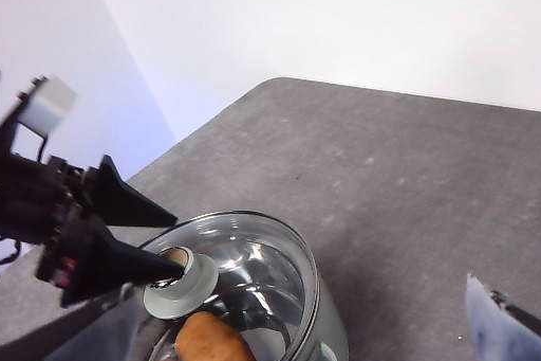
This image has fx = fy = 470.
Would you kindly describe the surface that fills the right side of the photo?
A grey tabletop
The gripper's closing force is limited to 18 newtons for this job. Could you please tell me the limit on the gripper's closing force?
18 newtons
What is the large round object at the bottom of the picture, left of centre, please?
It is a shiny metallic pot or bowl with a clear rim.
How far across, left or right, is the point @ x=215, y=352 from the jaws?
The left/right gap between the gripper fingers and the point @ x=215, y=352 measures 85 millimetres left.
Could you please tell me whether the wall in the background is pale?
Yes, it is.
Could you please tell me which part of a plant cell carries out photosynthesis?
The chloroplast
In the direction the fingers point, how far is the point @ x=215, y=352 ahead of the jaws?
The gripper's remaining advance to be level with the point @ x=215, y=352 is 251 millimetres.
